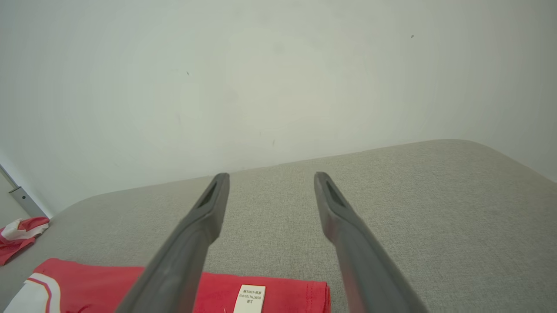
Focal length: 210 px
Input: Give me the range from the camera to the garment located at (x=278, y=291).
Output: 20.6 centimeters
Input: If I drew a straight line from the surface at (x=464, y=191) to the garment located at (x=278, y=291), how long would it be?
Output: 27.3 centimeters
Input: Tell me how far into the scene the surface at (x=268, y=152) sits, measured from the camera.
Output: 64.3 centimeters
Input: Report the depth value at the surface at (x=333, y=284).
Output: 20.9 centimeters
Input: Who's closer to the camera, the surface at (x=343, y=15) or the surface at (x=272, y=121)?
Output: the surface at (x=343, y=15)
